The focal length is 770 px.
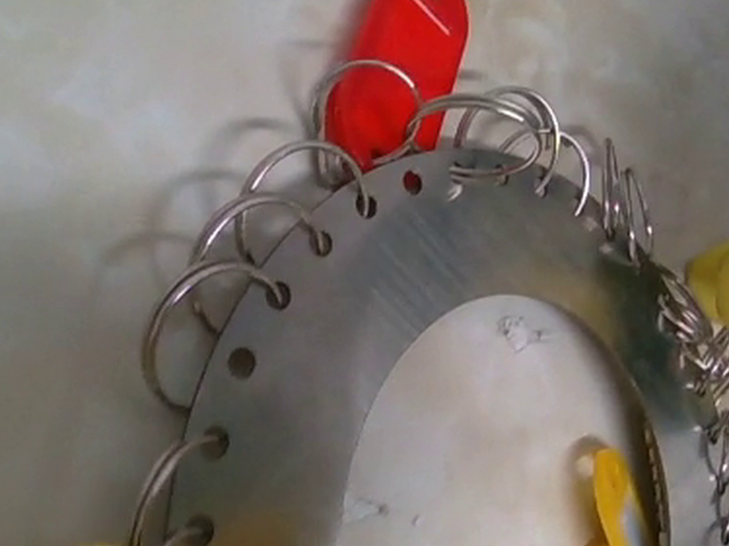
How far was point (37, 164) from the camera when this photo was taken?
0.098 metres

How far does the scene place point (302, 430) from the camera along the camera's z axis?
0.381 feet

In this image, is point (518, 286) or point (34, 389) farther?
point (518, 286)

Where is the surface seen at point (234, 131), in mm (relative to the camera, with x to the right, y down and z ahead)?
(-20, -21, 117)

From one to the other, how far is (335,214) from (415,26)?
0.040 m

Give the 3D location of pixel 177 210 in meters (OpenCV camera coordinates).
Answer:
(-0.027, -0.009, 0.109)

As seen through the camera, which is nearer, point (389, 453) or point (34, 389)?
point (34, 389)

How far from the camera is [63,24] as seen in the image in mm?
102

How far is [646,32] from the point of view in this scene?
199mm

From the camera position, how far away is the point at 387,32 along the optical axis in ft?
0.435

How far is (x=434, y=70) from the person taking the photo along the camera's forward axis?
0.139 metres

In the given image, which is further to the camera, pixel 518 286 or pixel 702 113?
pixel 702 113

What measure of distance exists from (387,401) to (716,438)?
0.102 m

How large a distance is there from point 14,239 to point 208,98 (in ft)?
0.119

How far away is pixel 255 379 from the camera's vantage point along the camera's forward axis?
0.109m

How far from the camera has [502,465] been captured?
5.71 inches

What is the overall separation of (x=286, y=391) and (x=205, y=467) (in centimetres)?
1.8

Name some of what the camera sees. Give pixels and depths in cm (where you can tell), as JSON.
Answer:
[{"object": "small yellow tag", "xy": [607, 492], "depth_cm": 15.7}, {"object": "flat metal band", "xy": [383, 282]}]
